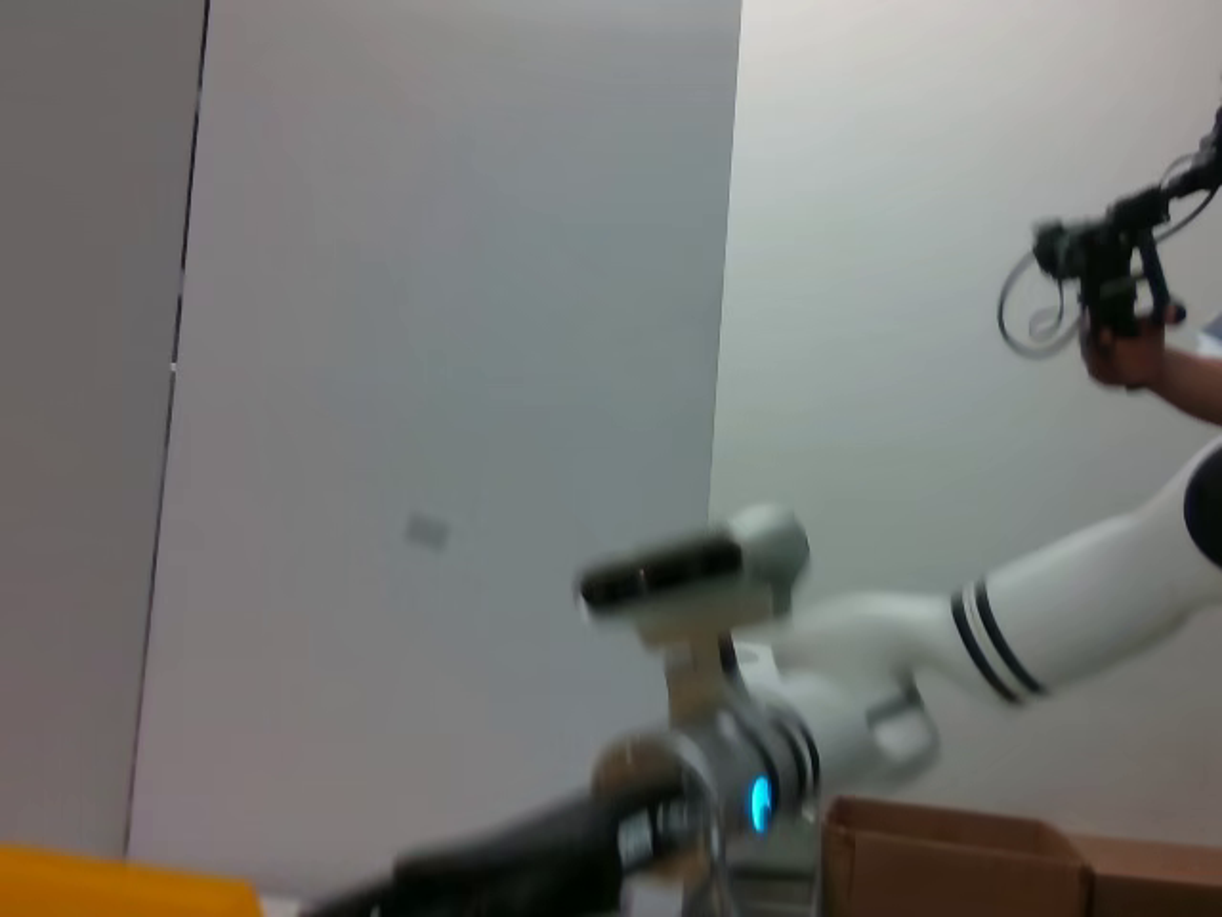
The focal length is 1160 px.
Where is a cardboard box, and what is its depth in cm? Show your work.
Position in the image: (898, 860)
Edge pixels: (823, 857), (1083, 857)
Size in pixels = 1083 - 823 = 260 px
Real size ≈ 51.4 cm
Distance = focal length · real size / size in pixels = 1160 · 51.4 / 260 = 229.3 cm
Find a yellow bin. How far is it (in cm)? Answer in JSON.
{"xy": [41, 883], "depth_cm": 47.3}
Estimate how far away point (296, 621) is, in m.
0.839
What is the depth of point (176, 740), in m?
0.840
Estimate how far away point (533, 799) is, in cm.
82.1
